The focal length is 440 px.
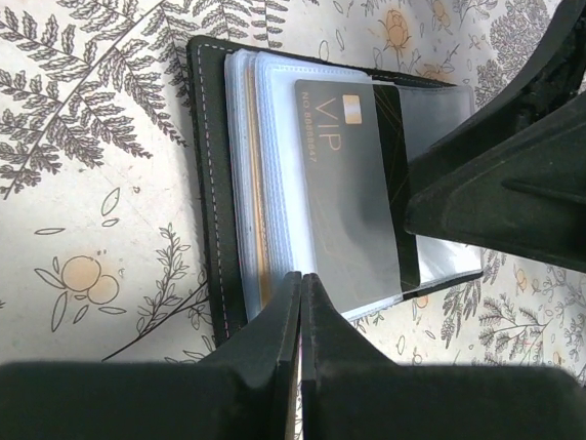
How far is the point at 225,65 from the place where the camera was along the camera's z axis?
5.70 inches

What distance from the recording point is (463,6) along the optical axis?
0.847ft

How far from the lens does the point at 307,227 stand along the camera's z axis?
152 mm

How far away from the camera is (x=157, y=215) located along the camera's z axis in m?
0.137

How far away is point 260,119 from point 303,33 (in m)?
0.057

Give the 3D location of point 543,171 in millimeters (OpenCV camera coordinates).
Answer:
(85, -16, 145)

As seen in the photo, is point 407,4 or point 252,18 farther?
point 407,4

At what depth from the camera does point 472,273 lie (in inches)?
8.56

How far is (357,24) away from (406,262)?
11.0cm

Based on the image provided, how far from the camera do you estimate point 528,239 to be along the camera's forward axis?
15.2cm

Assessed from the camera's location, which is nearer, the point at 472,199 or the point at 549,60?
the point at 472,199

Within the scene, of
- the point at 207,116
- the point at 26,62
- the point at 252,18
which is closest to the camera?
the point at 26,62

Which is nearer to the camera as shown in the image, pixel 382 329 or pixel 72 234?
pixel 72 234

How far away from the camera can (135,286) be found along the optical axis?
0.131m

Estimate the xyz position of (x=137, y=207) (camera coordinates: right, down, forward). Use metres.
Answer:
(-0.046, -0.004, 0.134)

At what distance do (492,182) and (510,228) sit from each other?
0.018 m

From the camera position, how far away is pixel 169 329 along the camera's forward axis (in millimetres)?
136

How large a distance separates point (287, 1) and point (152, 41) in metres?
0.063

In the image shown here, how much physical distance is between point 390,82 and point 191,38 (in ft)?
0.286

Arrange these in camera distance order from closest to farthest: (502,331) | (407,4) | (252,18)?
(252,18), (407,4), (502,331)

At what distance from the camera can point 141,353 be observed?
13.0cm

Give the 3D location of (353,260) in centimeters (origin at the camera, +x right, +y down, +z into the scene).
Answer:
(2.3, 1.5, 16.5)

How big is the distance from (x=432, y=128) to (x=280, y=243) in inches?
3.98
